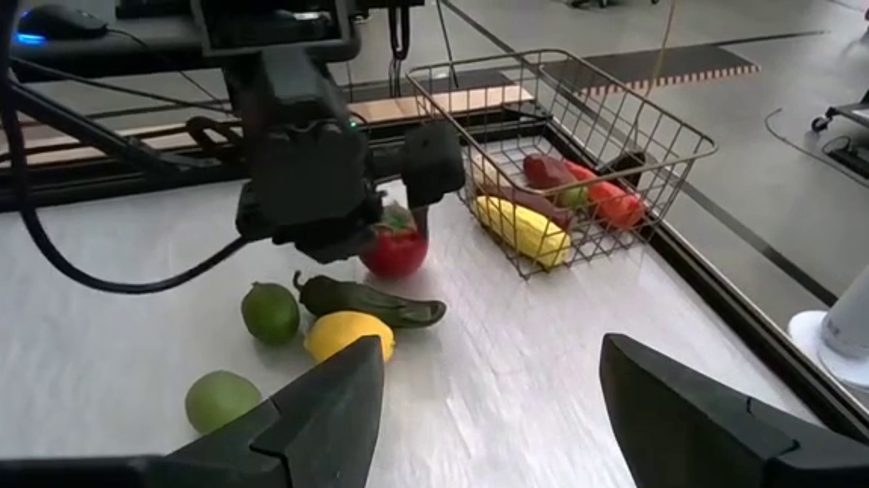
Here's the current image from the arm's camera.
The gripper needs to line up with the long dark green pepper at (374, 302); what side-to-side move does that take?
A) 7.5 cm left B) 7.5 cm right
A
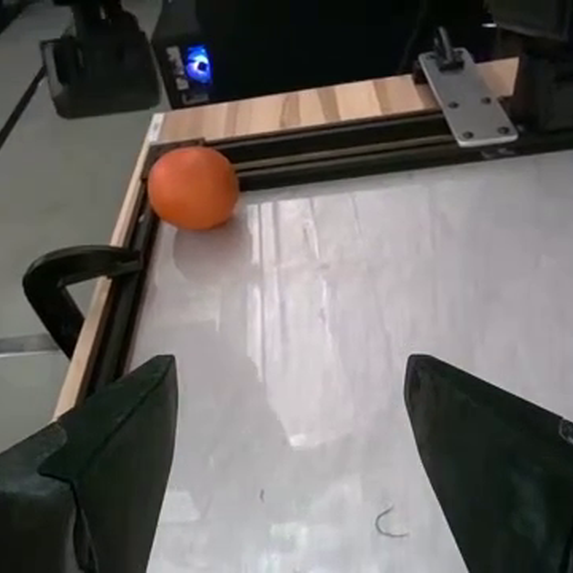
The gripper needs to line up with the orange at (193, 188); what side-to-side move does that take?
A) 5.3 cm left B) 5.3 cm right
A
